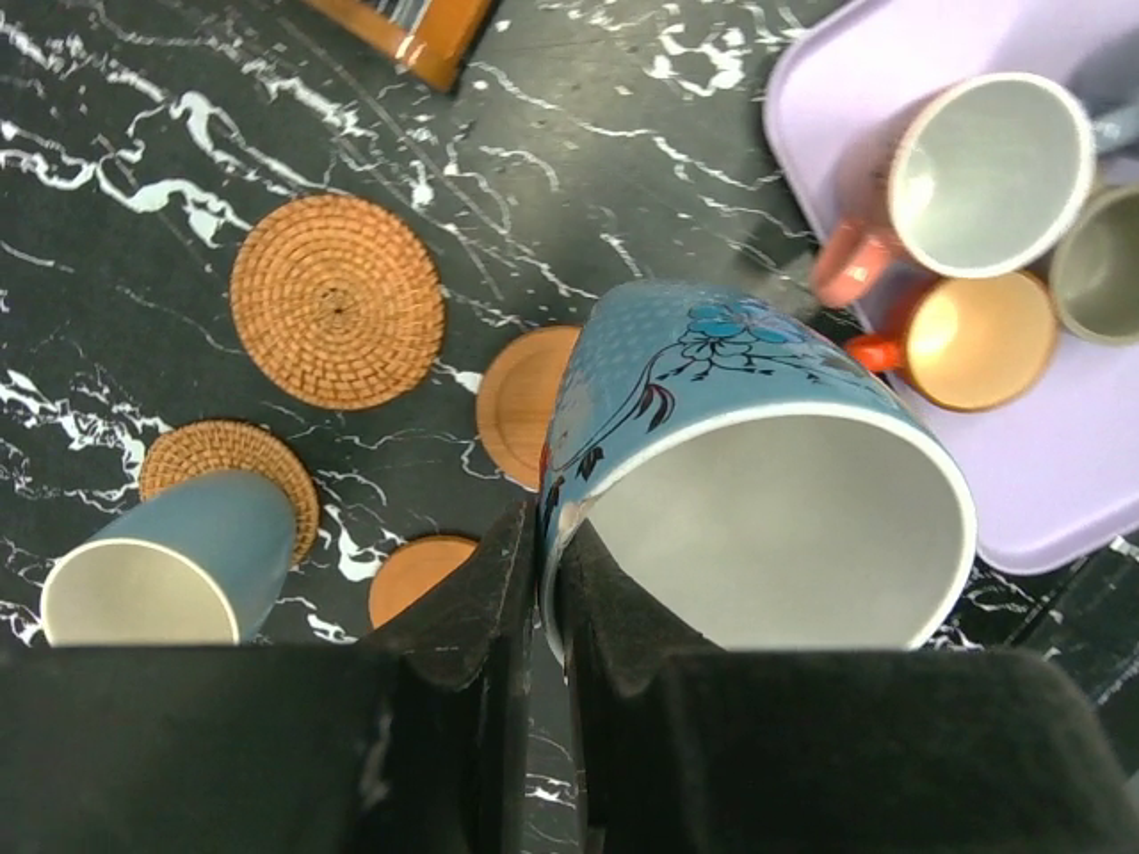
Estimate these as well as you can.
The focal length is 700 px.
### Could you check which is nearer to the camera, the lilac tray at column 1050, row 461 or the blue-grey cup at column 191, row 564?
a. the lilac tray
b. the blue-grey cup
b. the blue-grey cup

